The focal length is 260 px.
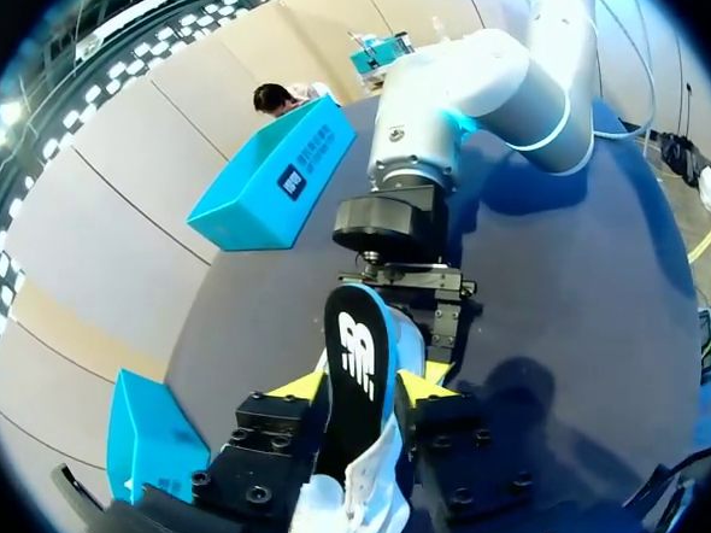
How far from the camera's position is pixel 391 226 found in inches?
6.44

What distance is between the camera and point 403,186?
21.7cm

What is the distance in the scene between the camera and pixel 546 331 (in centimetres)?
18.9

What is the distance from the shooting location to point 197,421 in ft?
1.15

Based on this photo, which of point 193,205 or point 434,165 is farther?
point 193,205

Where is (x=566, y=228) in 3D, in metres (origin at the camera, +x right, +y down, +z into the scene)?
(0.250, -0.048, 0.223)

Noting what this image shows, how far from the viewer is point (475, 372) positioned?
0.683 ft

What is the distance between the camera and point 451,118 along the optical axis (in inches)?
8.44

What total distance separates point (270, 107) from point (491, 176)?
1.47 m

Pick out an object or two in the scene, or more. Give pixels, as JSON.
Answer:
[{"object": "shoe", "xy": [359, 379]}]

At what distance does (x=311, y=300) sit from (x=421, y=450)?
31.6 centimetres

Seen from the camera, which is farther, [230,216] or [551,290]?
[230,216]

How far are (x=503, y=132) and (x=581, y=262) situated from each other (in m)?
0.16

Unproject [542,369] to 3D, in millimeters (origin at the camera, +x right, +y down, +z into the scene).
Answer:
(171, 93, 173)

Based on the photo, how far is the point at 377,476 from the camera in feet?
0.40

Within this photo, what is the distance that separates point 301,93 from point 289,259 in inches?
56.61

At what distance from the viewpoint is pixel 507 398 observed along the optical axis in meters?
0.18

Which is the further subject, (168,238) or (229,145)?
(229,145)
